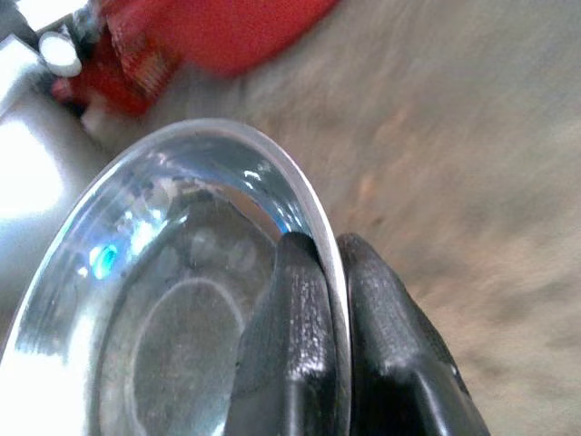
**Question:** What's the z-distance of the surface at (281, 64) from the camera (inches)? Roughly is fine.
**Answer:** It's 11 in away.

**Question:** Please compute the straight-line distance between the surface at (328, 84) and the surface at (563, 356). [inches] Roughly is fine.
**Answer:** My estimate is 7 in.

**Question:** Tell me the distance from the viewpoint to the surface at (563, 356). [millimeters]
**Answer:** The surface at (563, 356) sits about 91 mm away.

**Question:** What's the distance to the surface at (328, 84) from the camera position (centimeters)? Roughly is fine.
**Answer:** Roughly 23 cm from the viewpoint.

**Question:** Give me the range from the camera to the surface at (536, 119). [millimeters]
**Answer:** The depth is 128 mm.

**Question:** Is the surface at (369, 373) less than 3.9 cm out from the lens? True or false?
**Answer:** false

